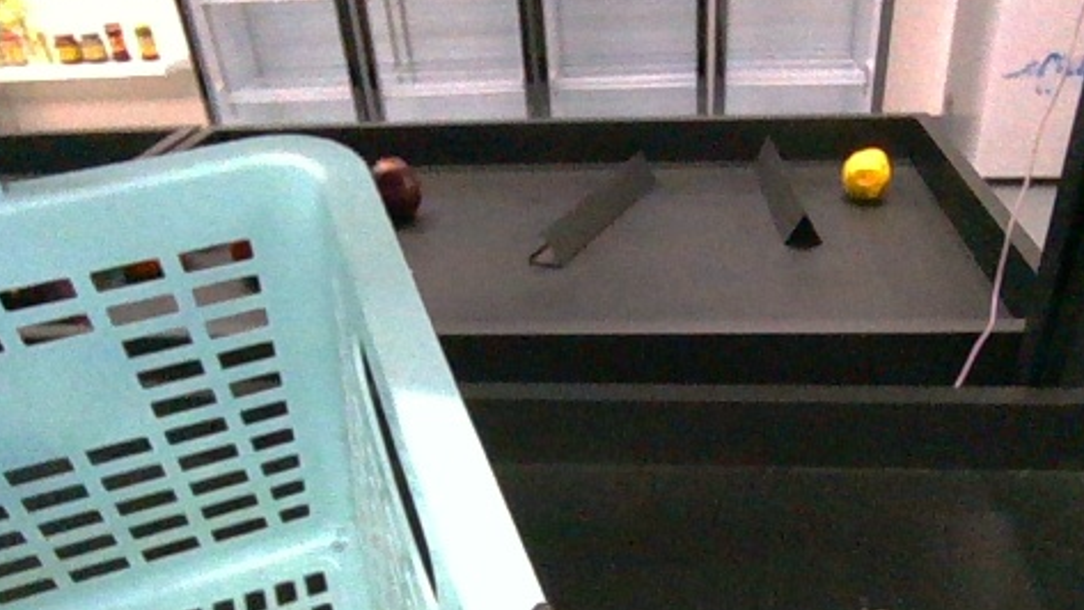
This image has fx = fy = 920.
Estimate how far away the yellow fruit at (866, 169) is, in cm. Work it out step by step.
True size ≈ 8.0 cm
Edges: (866, 147), (866, 205)
Size in the image = 205 - 147 = 58 px
Distance from the camera = focal length * true size / size in the image = 920 * 8.0 / 58 = 126.9 cm
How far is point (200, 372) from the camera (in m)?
0.352
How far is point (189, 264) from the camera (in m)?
0.353
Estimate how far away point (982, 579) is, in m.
0.688
